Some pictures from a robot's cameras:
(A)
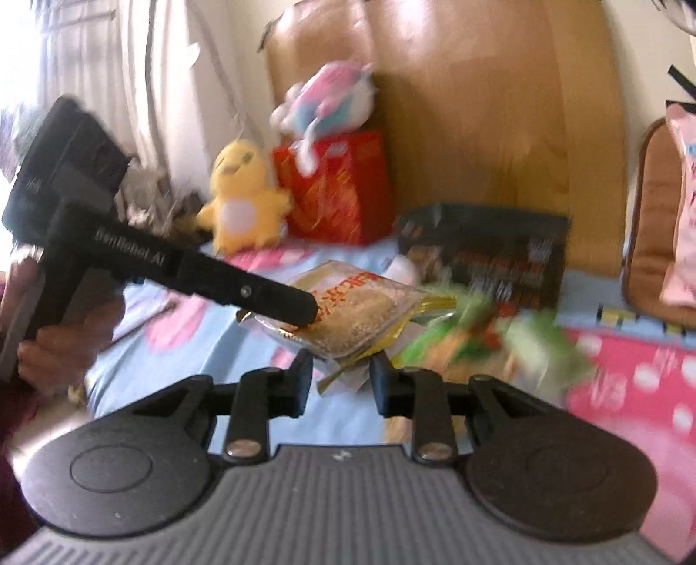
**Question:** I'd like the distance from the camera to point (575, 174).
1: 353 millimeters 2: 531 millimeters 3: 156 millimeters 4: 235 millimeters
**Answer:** 1

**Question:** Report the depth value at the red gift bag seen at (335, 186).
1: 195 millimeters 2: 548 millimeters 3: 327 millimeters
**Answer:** 2

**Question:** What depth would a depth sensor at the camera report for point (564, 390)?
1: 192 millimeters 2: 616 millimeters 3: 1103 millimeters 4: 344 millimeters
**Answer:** 1

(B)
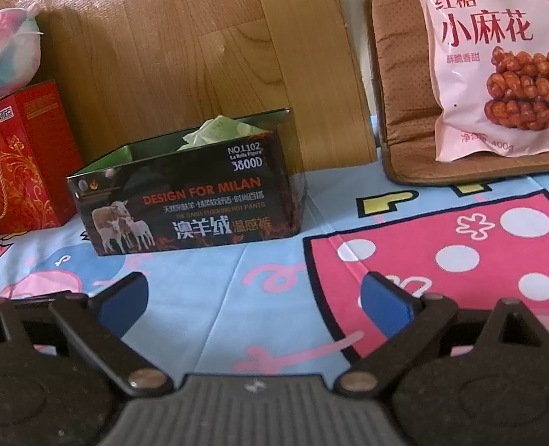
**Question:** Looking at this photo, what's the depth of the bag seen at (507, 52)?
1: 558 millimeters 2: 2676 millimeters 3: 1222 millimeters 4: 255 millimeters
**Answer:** 4

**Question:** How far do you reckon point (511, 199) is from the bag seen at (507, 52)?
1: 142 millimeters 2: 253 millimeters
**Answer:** 1

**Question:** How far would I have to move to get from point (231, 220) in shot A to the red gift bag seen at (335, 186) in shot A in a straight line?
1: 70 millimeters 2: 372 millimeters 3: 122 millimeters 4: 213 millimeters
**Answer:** 4

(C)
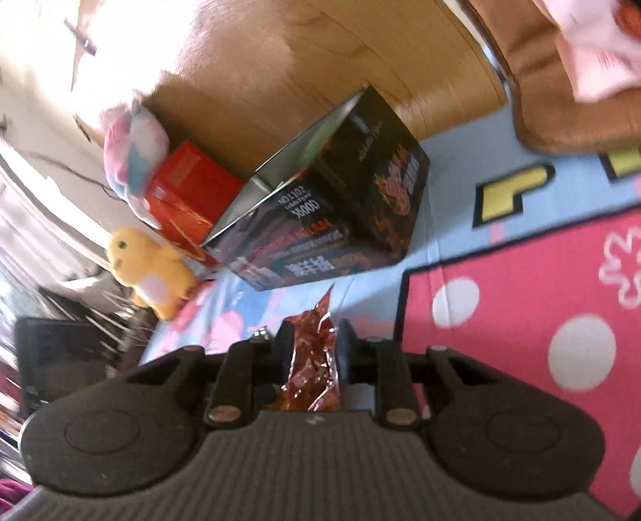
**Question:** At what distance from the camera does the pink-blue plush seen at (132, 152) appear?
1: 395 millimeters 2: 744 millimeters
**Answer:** 1

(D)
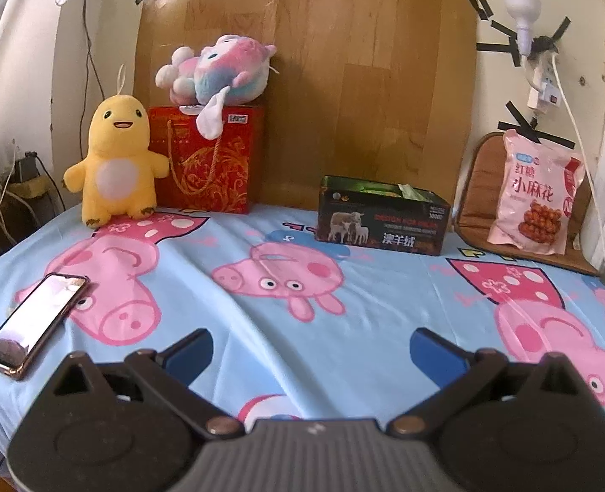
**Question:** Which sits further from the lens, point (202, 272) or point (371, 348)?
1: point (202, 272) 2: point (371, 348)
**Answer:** 1

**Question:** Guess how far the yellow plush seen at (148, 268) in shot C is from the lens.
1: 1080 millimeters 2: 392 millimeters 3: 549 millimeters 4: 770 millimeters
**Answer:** 3

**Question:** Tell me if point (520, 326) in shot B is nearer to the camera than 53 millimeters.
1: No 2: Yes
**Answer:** 1

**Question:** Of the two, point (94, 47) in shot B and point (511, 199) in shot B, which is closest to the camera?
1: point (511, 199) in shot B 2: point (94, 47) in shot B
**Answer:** 1

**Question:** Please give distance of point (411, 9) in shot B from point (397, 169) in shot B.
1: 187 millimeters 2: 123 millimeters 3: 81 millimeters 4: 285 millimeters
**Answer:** 1

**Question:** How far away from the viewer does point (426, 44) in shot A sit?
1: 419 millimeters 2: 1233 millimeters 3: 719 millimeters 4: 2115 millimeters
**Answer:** 1

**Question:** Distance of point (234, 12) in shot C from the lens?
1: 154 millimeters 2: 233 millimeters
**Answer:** 2

